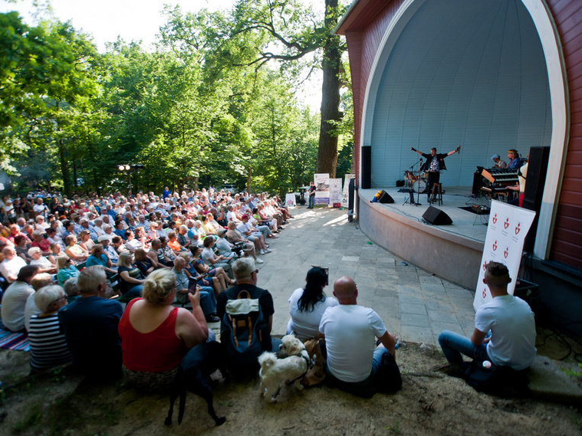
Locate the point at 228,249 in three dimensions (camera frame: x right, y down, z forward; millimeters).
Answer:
(-1289, 653, 7061)

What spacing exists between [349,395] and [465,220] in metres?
5.69

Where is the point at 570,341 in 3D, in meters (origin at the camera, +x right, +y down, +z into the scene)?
(3.36, 1.49, 4.12)

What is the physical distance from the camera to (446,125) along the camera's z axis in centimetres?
1301

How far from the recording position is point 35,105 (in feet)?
20.1

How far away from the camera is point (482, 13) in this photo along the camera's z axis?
10230 mm

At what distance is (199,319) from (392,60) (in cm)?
1136

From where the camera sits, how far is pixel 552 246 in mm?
4559

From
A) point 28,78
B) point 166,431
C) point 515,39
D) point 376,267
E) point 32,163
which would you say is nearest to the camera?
point 166,431

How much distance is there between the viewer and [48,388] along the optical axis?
280cm

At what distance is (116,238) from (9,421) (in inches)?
158

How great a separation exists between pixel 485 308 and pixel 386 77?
35.7 ft

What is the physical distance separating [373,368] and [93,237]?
7004mm

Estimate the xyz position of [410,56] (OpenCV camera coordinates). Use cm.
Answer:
(394, -533, 1125)

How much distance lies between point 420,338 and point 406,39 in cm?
970

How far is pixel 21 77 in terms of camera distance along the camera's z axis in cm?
574

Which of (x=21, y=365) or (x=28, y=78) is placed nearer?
(x=21, y=365)

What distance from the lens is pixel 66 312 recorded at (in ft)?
9.03

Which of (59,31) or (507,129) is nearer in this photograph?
(59,31)

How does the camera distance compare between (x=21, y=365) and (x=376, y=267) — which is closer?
(x=21, y=365)

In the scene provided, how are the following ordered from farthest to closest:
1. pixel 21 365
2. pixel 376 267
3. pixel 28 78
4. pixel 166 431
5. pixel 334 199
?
pixel 334 199 > pixel 376 267 > pixel 28 78 > pixel 21 365 > pixel 166 431

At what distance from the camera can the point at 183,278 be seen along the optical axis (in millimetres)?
5153

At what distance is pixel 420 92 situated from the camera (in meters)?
12.4
